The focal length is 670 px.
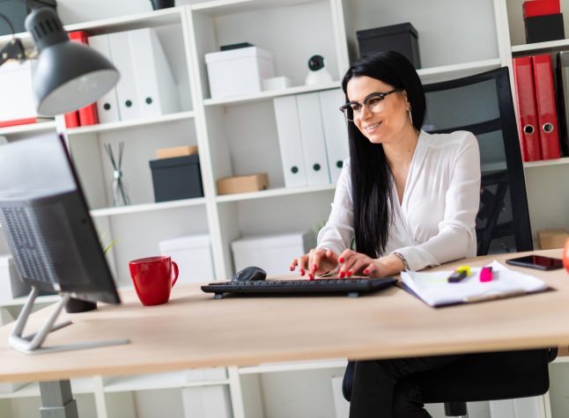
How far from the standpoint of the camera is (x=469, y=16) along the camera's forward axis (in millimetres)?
2900

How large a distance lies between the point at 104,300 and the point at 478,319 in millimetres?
658

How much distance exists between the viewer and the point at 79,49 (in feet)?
4.07

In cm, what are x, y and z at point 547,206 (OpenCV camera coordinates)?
(114, -1, 291)

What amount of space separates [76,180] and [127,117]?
191cm

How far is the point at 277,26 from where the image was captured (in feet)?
10.1

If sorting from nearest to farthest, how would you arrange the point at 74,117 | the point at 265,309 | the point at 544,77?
the point at 265,309
the point at 544,77
the point at 74,117

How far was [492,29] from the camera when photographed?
113 inches

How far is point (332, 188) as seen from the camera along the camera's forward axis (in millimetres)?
2762

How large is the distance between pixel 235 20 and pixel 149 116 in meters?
0.63

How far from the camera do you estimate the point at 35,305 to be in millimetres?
3234

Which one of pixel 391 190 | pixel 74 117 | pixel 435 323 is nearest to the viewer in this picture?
pixel 435 323

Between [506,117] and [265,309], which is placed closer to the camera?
[265,309]

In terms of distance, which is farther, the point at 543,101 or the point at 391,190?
the point at 543,101

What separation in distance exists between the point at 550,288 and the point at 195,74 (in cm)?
197

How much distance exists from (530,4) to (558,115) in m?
0.46

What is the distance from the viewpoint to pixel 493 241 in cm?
208

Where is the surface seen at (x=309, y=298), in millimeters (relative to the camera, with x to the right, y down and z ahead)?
(53, 189, 1412)

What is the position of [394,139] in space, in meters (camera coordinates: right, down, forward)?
(0.34, -0.21, 2.07)

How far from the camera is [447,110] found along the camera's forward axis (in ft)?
7.14

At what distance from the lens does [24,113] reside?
3029 millimetres

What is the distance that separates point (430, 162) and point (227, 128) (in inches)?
55.0
